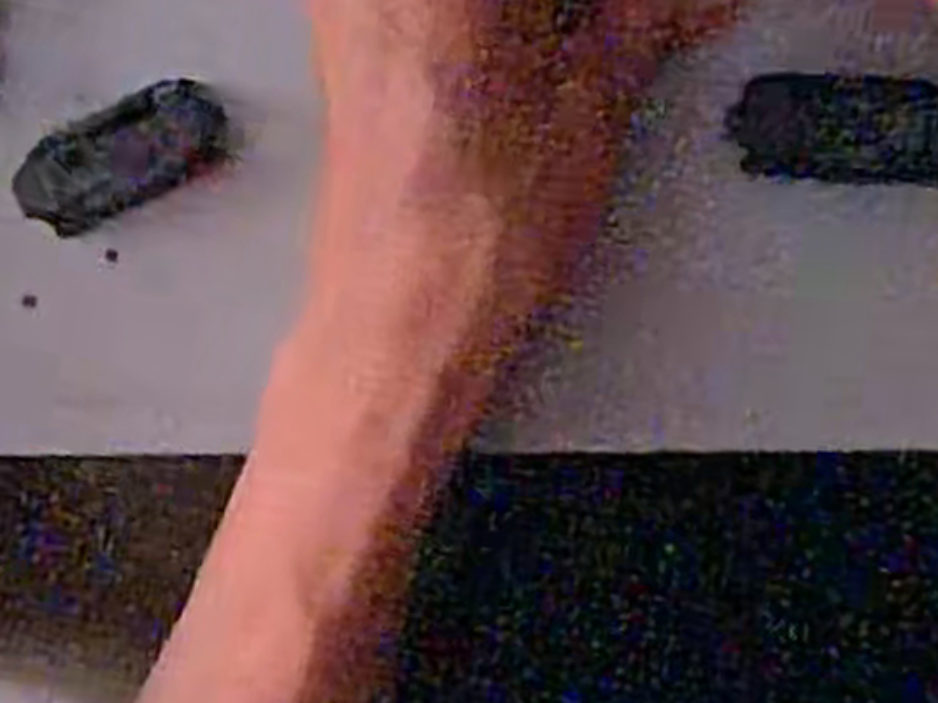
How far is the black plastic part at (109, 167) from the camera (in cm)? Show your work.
Edges: (18, 205), (226, 106)
True span ≈ 5.4 cm
Span in the image = √((226 - 18)² + (205 - 106)²) = 230 px
Focal length ≈ 1410 px
Depth = focal length × true span / span in the image = 1410 × 5.4 / 230 = 33.1 cm
